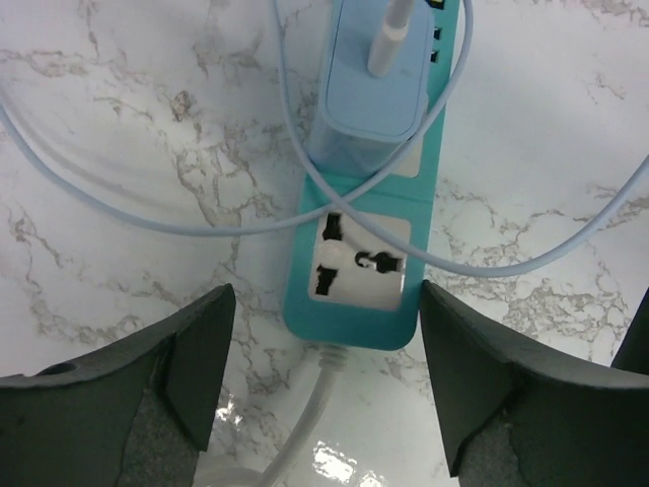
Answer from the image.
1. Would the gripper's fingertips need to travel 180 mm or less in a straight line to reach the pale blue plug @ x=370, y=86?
yes
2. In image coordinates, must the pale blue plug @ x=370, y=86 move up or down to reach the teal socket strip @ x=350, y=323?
down
